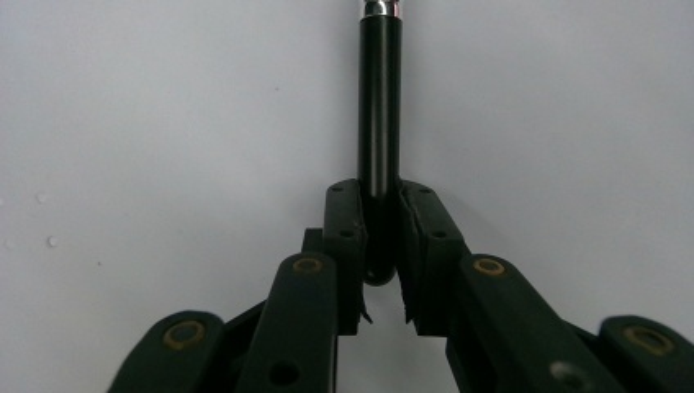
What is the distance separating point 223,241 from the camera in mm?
116

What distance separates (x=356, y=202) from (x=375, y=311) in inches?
1.85

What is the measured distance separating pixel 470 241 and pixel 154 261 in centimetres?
10.3

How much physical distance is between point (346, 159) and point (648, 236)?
0.099 metres

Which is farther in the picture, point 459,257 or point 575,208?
point 575,208

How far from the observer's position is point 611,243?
0.369ft

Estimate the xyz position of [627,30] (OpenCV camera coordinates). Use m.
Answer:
(0.088, -0.052, 0.110)

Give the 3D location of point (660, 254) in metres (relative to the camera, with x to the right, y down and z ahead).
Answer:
(0.100, 0.019, 0.112)

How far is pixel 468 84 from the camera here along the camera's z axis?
11.2cm

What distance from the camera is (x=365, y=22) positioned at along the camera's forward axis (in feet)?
0.275

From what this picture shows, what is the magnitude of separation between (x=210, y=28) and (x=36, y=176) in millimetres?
75

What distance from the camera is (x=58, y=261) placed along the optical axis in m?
0.118

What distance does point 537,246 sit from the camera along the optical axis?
113mm

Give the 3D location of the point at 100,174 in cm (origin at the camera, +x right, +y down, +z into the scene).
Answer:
(-8.1, -0.7, 11.6)

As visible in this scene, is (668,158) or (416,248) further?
(668,158)

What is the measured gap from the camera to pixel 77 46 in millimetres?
115

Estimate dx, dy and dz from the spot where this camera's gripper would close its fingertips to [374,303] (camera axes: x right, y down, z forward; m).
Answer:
(0.000, 0.028, 0.003)

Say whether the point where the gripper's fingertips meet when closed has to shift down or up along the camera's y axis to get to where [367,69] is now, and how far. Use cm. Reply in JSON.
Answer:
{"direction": "up", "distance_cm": 3.7}

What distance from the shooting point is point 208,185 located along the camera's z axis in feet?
0.379

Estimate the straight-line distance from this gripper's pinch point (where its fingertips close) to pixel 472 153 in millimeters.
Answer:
37

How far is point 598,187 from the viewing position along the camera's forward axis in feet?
0.368

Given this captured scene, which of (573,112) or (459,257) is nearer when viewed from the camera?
(459,257)

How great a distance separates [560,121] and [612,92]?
0.061 ft

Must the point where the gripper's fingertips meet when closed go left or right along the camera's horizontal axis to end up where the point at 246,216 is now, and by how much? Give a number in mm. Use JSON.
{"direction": "left", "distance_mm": 41}
